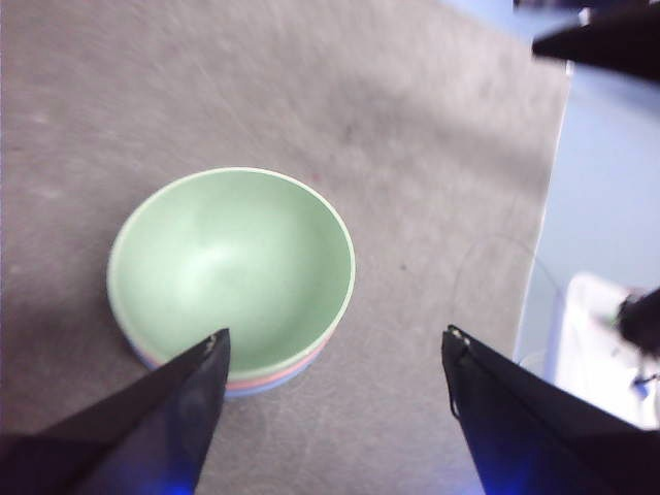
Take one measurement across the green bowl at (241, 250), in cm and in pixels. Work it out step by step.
True size ≈ 15.1 cm
Edge pixels: (115, 243), (349, 299)
Size in pixels = sqrt((349 - 115)^2 + (299 - 243)^2) = 241 px
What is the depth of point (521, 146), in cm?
60.8
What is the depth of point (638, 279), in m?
0.53
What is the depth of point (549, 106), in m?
0.67
